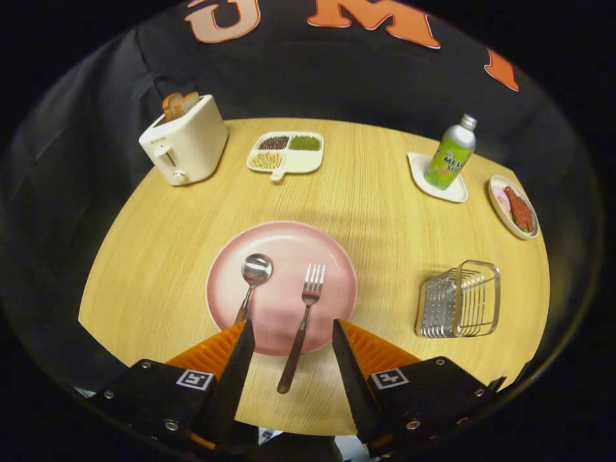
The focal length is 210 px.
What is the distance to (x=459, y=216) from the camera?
0.331 meters

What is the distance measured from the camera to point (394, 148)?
450 millimetres

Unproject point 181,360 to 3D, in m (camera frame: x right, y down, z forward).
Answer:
(-0.065, 0.077, 0.074)

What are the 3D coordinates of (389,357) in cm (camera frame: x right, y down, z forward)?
(4.5, 7.6, 8.6)

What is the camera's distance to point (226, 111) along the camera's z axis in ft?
2.201

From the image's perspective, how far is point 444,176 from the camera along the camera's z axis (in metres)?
0.337

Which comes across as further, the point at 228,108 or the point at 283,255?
the point at 228,108

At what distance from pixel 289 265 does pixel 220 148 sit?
14.21 inches

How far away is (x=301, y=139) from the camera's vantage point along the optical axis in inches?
17.91

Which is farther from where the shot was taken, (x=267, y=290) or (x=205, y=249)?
(x=205, y=249)

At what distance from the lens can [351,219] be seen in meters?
0.337

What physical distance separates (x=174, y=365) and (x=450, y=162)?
459 millimetres

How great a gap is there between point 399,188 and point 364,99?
37.9 cm

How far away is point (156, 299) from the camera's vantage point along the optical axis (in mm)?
271

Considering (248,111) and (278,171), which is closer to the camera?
(278,171)

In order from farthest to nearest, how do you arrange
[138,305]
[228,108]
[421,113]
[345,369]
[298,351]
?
[228,108] > [421,113] > [138,305] > [298,351] > [345,369]

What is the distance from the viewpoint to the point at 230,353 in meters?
0.091

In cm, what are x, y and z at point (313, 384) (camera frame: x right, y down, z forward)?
(1.2, 22.7, 20.2)

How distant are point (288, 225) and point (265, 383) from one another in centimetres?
26.5

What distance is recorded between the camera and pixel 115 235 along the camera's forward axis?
349 millimetres

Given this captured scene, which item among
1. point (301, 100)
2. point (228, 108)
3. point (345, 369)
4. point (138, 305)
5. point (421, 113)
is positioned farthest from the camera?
point (228, 108)

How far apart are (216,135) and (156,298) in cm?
41.2

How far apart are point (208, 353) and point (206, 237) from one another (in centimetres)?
28.0
